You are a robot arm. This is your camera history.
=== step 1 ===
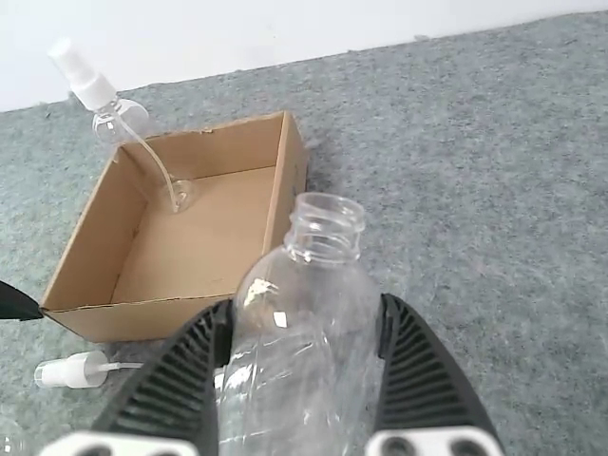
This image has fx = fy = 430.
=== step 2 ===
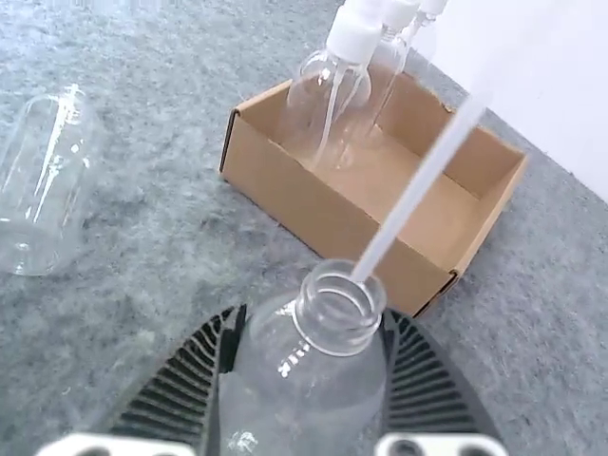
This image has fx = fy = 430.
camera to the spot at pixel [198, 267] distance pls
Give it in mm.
~227 mm.
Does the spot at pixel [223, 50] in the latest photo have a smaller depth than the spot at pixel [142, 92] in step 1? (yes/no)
Yes.
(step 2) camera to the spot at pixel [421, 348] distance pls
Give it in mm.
~103 mm.
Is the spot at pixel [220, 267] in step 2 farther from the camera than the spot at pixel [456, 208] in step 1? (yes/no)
No.
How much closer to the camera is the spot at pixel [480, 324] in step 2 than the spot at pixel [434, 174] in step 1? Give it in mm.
58 mm.
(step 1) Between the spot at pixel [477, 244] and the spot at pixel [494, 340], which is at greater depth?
The spot at pixel [477, 244].
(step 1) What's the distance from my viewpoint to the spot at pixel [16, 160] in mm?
~491 mm.
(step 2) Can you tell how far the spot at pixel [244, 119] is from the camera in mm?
~245 mm.
